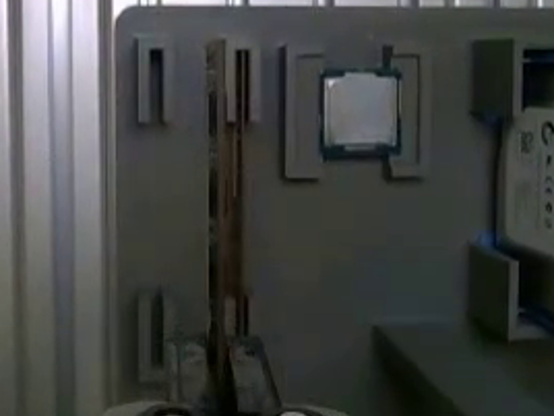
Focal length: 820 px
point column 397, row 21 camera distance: 36.5 cm
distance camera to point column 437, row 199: 38.3 cm
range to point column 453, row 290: 39.2 cm
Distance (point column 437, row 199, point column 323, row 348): 8.4 cm
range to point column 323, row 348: 38.3 cm
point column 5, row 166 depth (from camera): 34.7 cm
